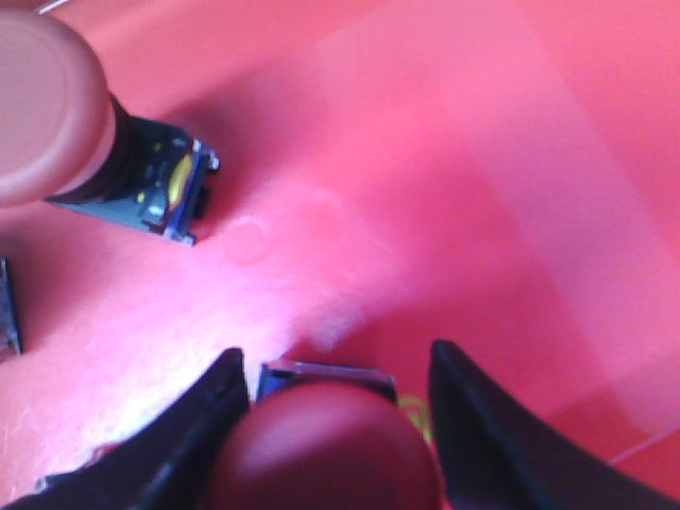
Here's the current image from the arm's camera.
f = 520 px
Q: How much distance separates the camera from the spot at pixel x=257, y=119?
Options: 9.3 cm | 17.6 cm | 4.9 cm | 2.6 cm
A: 17.6 cm
Q: What distance is the spot at pixel x=221, y=141 from the camera at?
Options: 11.3 cm | 17.5 cm | 27.2 cm
A: 17.5 cm
Q: How far is the spot at pixel x=397, y=172 from where the picture was taken?
Options: 4.8 cm | 7.4 cm | 11.2 cm | 17.1 cm
A: 17.1 cm
Q: Please report the distance between the lens and the spot at pixel x=29, y=56.
Options: 21.8 cm | 9.9 cm | 4.5 cm
A: 9.9 cm
Q: Can you tell how far the spot at pixel x=235, y=155 is from the camera?
Options: 38.3 cm | 17.5 cm
A: 17.5 cm
Q: Give me the range from the camera to the spot at pixel x=96, y=261.
Options: 75.5 cm | 28.2 cm | 46.2 cm | 17.3 cm
A: 17.3 cm
Q: From the camera, how far is the spot at pixel x=643, y=240?
Options: 8.4 cm | 16.4 cm | 4.3 cm | 32.2 cm
A: 16.4 cm
